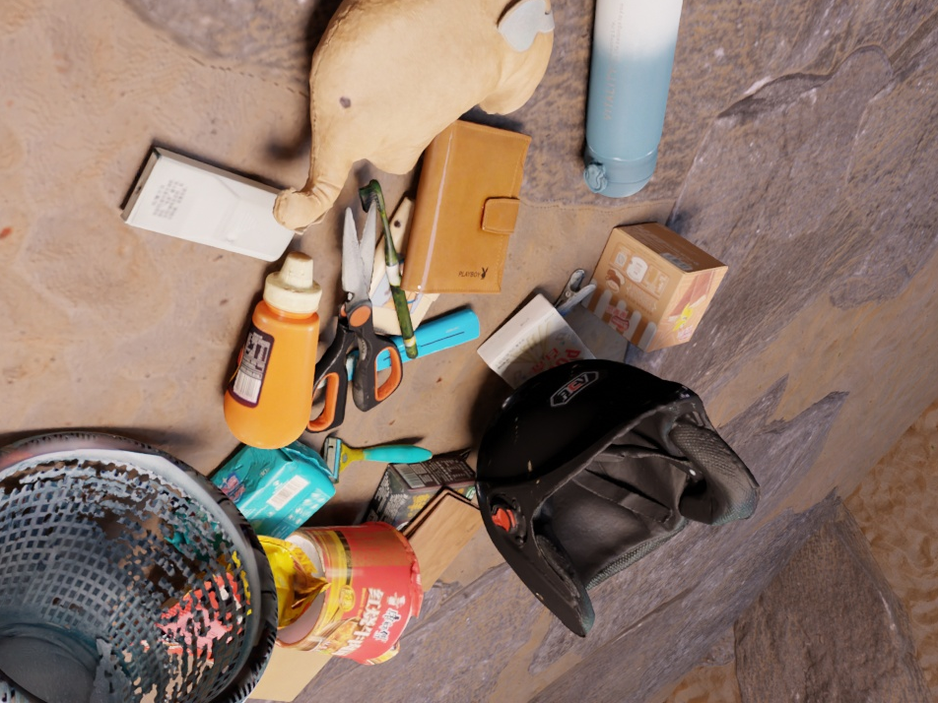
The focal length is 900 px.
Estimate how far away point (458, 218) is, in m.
0.680
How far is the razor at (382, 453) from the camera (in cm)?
86.1
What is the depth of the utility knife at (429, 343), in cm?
78.4
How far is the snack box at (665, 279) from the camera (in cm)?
91.8
